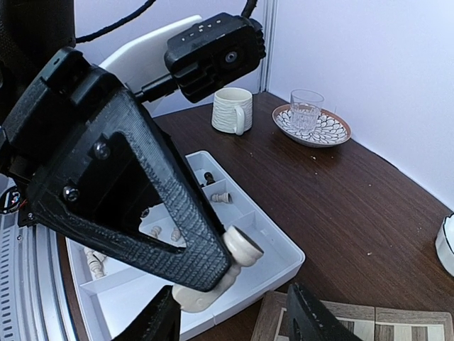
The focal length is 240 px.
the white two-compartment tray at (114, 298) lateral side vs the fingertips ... left
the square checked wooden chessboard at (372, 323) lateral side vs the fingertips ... right
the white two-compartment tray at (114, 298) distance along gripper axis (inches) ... 3.9
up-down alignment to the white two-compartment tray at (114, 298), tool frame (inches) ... down 6.4
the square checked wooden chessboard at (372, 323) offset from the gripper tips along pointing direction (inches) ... 2.3
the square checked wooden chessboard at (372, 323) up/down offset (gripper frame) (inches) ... down 6.6
